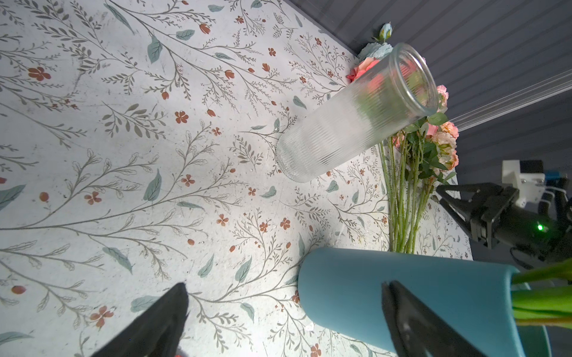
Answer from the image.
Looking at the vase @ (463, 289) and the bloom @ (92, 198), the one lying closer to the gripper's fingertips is the vase.
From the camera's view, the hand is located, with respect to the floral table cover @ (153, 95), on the right.
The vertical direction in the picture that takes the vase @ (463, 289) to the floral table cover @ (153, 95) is up.
